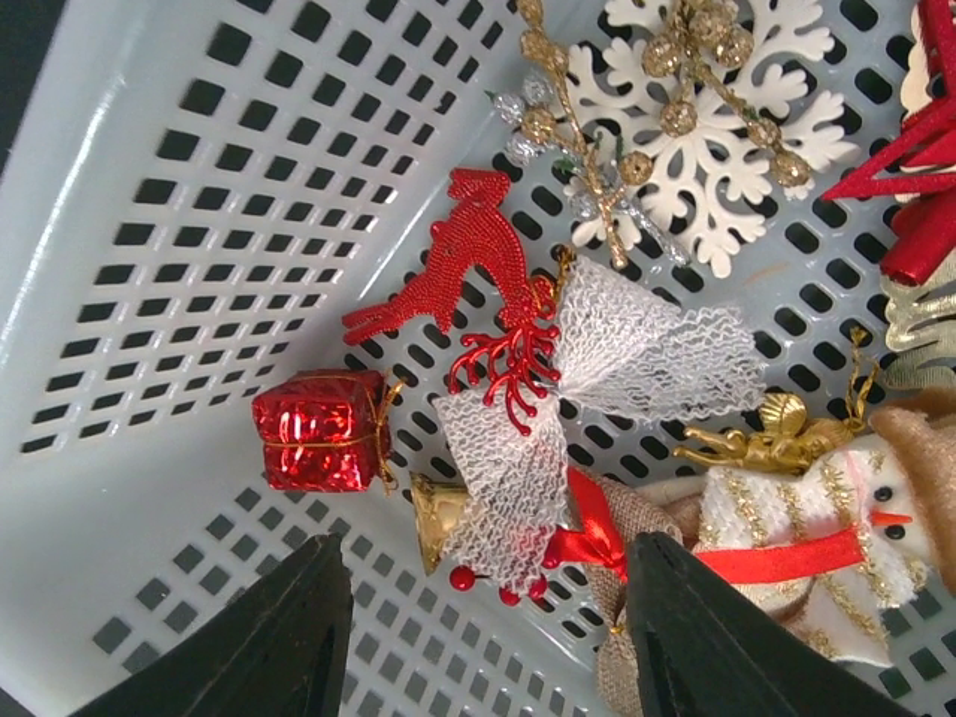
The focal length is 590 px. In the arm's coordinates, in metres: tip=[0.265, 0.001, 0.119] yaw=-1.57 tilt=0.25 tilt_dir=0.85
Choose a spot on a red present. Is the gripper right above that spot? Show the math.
Red present: pixel (320, 421)
Spot straight below the gripper: (540, 389)
Gap right in the picture ≈ -0.065 m
Gap up in the picture ≈ -0.009 m
Picture right, in the arm's axes = (cos(yaw), sin(yaw)) = (cos(-1.57), sin(-1.57)) = (0.001, -1.000)
Picture up, in the arm's axes = (-sin(yaw), cos(yaw)) = (1.000, 0.001)
Move = gap right × picture right + gap up × picture up = -0.065 × (0.001, -1.000) + (-0.009) × (1.000, 0.001) = (-0.009, 0.065) m
New position = tip + move = (0.265, 0.001) + (-0.009, 0.065) = (0.256, 0.066) m
Distance to move = √((-0.009)² + 0.065²) = 0.066 m
Lined up (within 0.02 m)? 0.066 ≥ 0.02, so no
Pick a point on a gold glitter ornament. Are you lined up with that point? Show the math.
Gold glitter ornament: pixel (787, 168)
Spot straight below the gripper: (540, 389)
Gap right in the picture ≈ 0.059 m
Gap up in the picture ≈ 0.063 m
Picture right, in the arm's axes = (cos(yaw), sin(yaw)) = (cos(-1.57), sin(-1.57)) = (0.001, -1.000)
Picture up, in the arm's axes = (-sin(yaw), cos(yaw)) = (1.000, 0.001)
Move = gap right × picture right + gap up × picture up = 0.059 × (0.001, -1.000) + 0.063 × (1.000, 0.001) = (0.063, -0.059) m
New position = tip + move = (0.265, 0.001) + (0.063, -0.059) = (0.328, -0.058) m
Distance to move = √(0.063² + (-0.059)²) = 0.086 m
Lined up (within 0.02 m)? 0.086 ≥ 0.02, so no
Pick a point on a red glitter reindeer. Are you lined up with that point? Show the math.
Red glitter reindeer: pixel (475, 238)
Spot straight below the gripper: (540, 389)
Gap right in the picture ≈ -0.022 m
Gap up in the picture ≈ 0.044 m
Picture right, in the arm's axes = (cos(yaw), sin(yaw)) = (cos(-1.57), sin(-1.57)) = (0.001, -1.000)
Picture up, in the arm's axes = (-sin(yaw), cos(yaw)) = (1.000, 0.001)
Move = gap right × picture right + gap up × picture up = -0.022 × (0.001, -1.000) + 0.044 × (1.000, 0.001) = (0.044, 0.022) m
New position = tip + move = (0.265, 0.001) + (0.044, 0.022) = (0.309, 0.023) m
Distance to move = √(0.044² + 0.022²) = 0.049 m
Lined up (within 0.02 m)? 0.049 ≥ 0.02, so no
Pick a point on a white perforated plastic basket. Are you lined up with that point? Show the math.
White perforated plastic basket: pixel (227, 171)
Spot straight below the gripper: (540, 389)
Gap right in the picture ≈ -0.061 m
Gap up in the picture ≈ 0.062 m
Picture right, in the arm's axes = (cos(yaw), sin(yaw)) = (cos(-1.57), sin(-1.57)) = (0.001, -1.000)
Picture up, in the arm's axes = (-sin(yaw), cos(yaw)) = (1.000, 0.001)
Move = gap right × picture right + gap up × picture up = -0.061 × (0.001, -1.000) + 0.062 × (1.000, 0.001) = (0.062, 0.061) m
New position = tip + move = (0.265, 0.001) + (0.062, 0.061) = (0.327, 0.062) m
Distance to move = √(0.062² + 0.061²) = 0.087 m
Lined up (within 0.02 m)? 0.087 ≥ 0.02, so no
